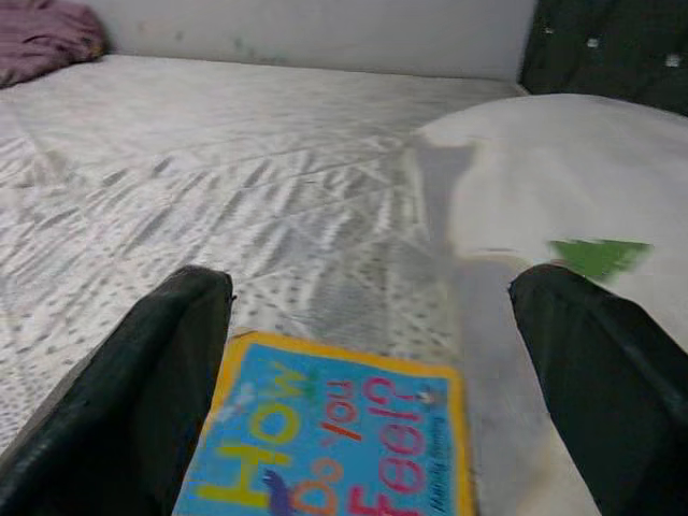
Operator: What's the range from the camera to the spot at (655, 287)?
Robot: 0.214 metres
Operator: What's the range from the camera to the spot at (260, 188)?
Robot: 0.609 metres
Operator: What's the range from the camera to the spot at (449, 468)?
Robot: 0.283 metres
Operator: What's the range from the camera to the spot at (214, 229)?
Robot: 0.512 metres
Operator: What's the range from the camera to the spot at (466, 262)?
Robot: 0.315 metres
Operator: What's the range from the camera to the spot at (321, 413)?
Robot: 0.310 metres
